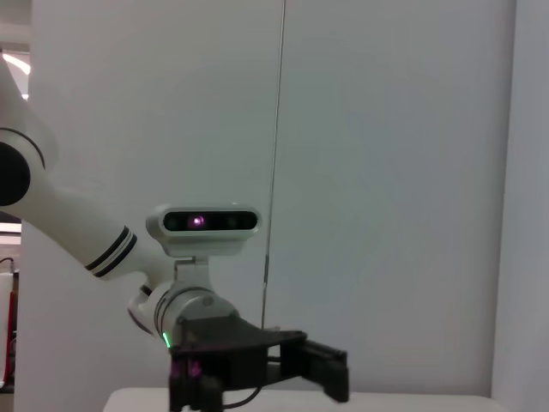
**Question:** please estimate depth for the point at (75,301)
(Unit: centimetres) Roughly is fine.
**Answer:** 77

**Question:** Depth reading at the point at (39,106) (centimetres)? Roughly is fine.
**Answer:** 74

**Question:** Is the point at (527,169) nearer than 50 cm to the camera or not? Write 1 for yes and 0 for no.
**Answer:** 0

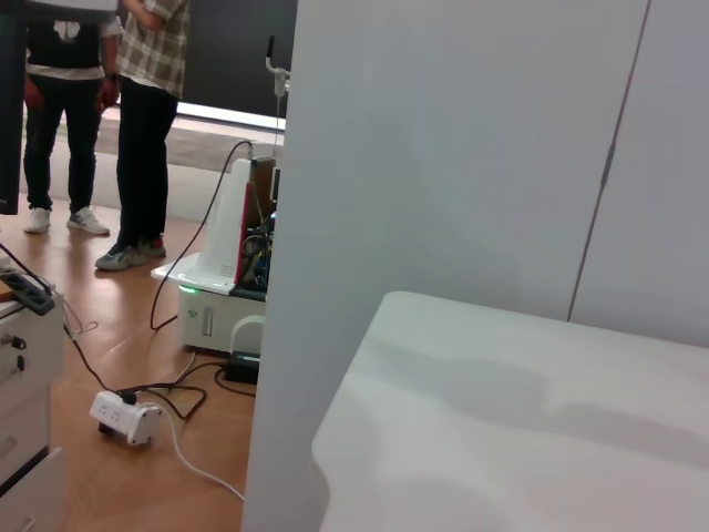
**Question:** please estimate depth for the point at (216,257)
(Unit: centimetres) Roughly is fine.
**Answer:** 214

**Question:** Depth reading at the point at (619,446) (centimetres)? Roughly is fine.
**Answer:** 49

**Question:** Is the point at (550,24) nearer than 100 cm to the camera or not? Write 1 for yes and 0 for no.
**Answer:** 1

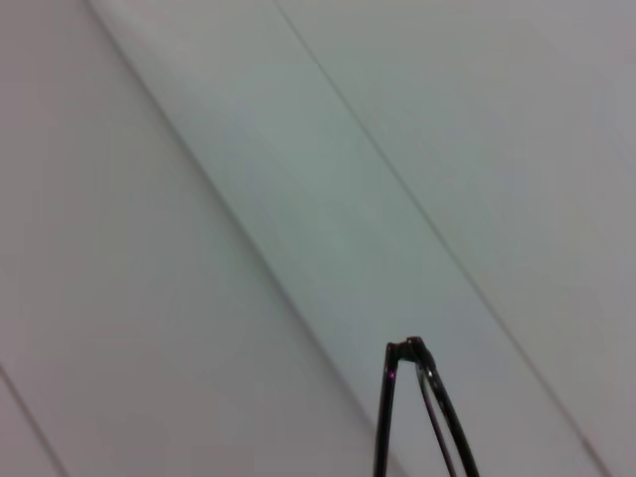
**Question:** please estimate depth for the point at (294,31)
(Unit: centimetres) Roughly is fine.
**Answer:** 55

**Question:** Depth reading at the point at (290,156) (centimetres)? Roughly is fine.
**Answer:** 55

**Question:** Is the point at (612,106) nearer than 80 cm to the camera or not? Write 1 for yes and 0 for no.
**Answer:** 1

